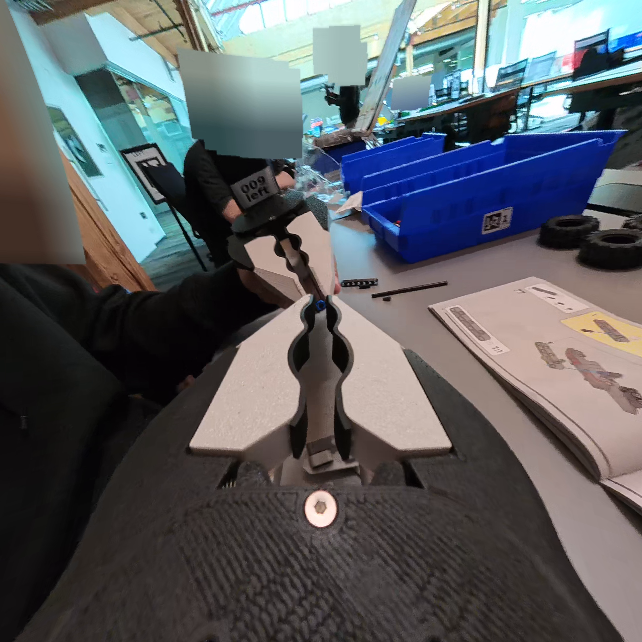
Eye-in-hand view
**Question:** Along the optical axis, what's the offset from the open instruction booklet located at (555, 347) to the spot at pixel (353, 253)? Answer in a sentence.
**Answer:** The spot at pixel (353, 253) is more remote from the camera than the open instruction booklet located at (555, 347) by 27.1 cm.

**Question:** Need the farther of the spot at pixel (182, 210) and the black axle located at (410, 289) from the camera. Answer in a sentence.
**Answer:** Comparing the spot at pixel (182, 210) with the black axle located at (410, 289), the object at greater depth is the spot at pixel (182, 210).

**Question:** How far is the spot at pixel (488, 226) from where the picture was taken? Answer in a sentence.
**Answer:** From the viewpoint of this photo, the spot at pixel (488, 226) is 38.7 cm away.

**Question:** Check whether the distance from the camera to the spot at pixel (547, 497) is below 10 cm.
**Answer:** no

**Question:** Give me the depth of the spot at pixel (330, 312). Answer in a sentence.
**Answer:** The spot at pixel (330, 312) is at a depth of 12.4 cm.

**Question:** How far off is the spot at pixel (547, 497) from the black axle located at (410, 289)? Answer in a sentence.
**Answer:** As the crow flies, the black axle located at (410, 289) to the spot at pixel (547, 497) is 24.1 cm.

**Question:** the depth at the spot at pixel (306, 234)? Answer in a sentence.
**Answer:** The spot at pixel (306, 234) appears at a camera distance of 20.3 cm.

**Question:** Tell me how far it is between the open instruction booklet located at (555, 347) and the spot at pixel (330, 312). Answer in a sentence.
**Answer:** The open instruction booklet located at (555, 347) and the spot at pixel (330, 312) sit about 21.4 cm from each other.

